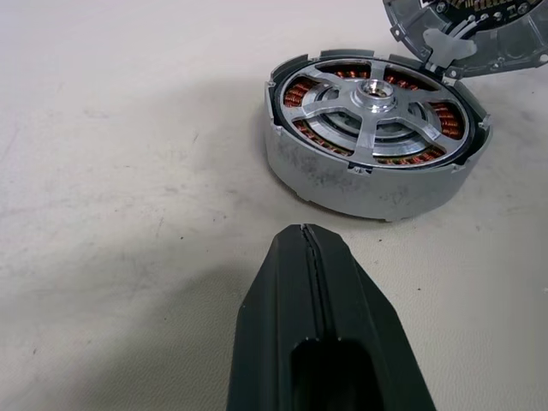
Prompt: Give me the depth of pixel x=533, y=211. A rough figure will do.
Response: 141 mm.

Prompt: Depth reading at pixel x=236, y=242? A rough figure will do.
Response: 124 mm.

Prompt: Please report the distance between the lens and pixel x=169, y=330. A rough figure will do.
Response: 101 mm.

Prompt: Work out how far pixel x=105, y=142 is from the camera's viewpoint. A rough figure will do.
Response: 159 mm.

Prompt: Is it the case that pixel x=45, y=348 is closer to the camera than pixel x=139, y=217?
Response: Yes.

